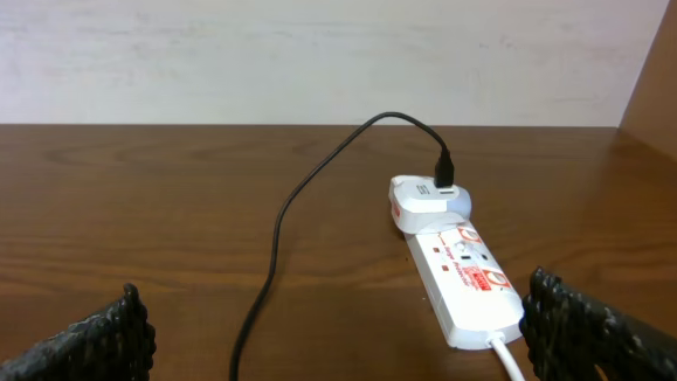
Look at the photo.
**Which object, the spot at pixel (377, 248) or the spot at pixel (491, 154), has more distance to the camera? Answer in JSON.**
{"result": "spot at pixel (491, 154)"}

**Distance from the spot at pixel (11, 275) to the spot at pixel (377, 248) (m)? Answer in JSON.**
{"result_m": 0.322}

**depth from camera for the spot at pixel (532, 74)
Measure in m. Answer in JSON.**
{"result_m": 0.606}

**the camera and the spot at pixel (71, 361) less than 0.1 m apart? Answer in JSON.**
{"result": true}

